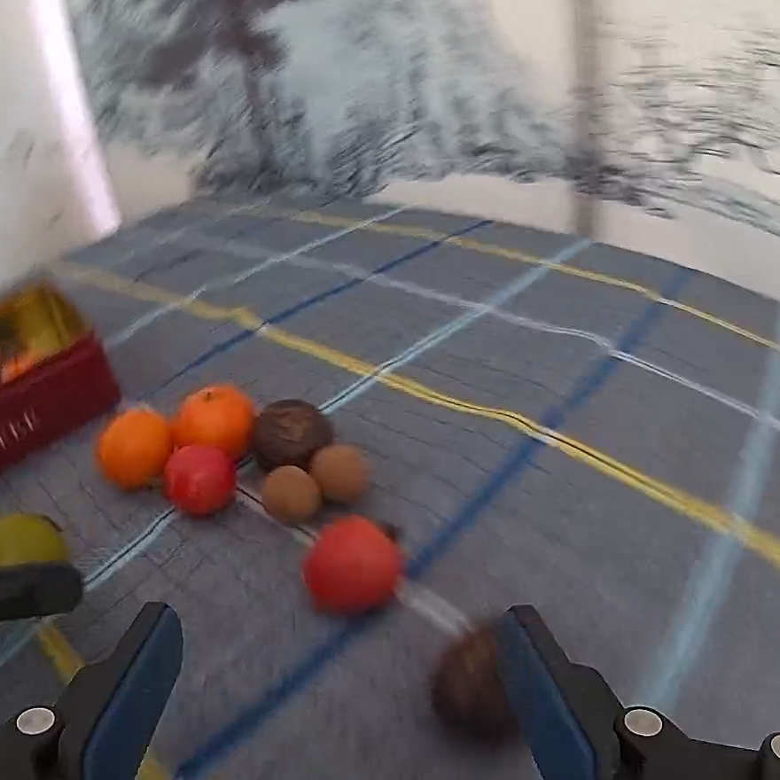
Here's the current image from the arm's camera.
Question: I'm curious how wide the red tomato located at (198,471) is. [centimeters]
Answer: 3.1 cm

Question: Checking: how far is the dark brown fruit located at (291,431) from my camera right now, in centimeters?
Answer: 24.2 cm

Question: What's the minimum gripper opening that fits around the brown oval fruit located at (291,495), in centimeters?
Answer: 2.5 cm

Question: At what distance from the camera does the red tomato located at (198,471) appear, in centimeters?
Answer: 22.6 cm

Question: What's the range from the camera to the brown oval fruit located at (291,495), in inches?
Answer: 8.7 in

